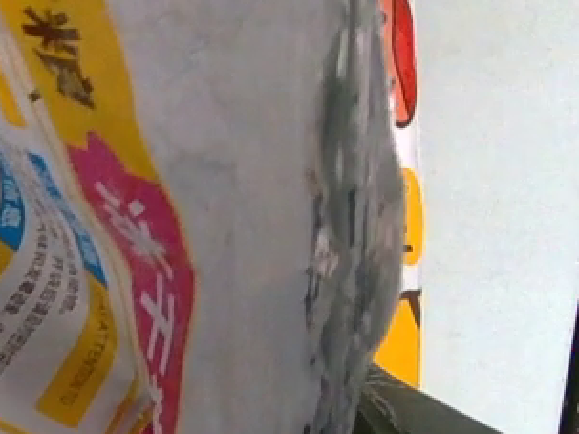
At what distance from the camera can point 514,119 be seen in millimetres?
361

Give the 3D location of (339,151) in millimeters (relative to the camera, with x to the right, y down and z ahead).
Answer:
(5, -7, 89)

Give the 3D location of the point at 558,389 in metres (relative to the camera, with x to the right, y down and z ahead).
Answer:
(0.116, 0.077, 0.393)

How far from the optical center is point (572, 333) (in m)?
0.387

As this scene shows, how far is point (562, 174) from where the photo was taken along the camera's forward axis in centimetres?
36.9

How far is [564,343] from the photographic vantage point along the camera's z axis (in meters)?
0.387

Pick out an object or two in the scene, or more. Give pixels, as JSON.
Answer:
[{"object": "bag", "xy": [172, 115]}]

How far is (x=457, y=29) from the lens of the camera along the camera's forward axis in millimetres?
350

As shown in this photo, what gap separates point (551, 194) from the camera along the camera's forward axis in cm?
37.0

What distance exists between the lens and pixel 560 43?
1.166 feet

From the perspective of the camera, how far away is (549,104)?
1.184ft
